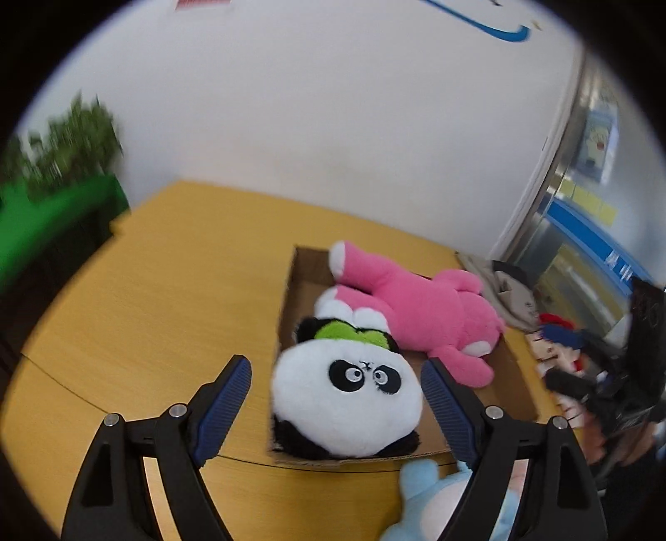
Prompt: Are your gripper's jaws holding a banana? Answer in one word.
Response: No

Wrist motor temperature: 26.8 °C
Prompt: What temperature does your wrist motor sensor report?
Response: 26.8 °C

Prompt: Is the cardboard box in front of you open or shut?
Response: Open

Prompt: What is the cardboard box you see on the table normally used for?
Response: Holding or storing things

Prompt: please estimate depth for the cardboard box at (514, 387)
Response: Estimated at 37 cm.

